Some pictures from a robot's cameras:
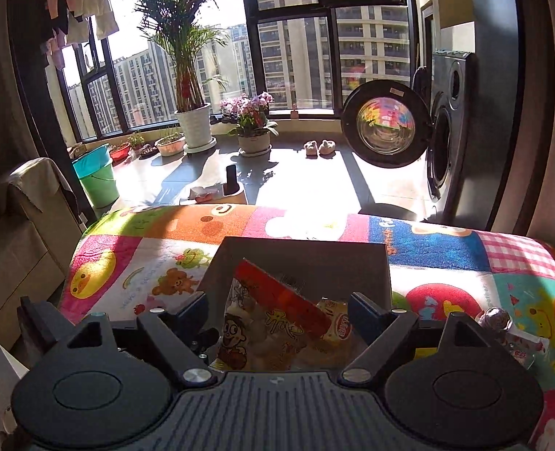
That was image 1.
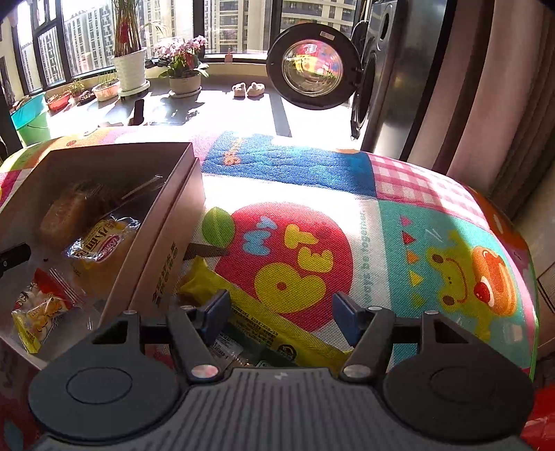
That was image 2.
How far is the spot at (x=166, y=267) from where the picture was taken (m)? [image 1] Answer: 0.40 metres from the camera.
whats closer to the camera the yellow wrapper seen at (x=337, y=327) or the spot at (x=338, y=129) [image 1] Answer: The yellow wrapper seen at (x=337, y=327) is nearer the lens.
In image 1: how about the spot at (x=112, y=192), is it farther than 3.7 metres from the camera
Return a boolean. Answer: False
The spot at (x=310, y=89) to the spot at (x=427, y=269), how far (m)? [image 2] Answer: Best guess: 1.34 metres.
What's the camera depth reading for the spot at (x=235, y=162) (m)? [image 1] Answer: 2.11 metres from the camera.
